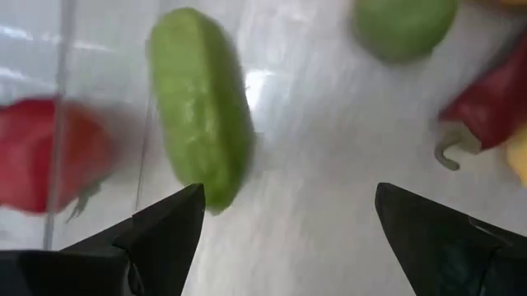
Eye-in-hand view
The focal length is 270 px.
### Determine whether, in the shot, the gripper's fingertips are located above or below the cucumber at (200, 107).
Below

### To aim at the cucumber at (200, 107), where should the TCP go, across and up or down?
Left 1.8 inches, then up 1.1 inches

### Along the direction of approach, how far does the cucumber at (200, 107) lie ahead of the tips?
2.0 inches

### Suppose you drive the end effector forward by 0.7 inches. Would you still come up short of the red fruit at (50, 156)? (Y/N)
Y

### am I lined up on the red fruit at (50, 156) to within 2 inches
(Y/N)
N

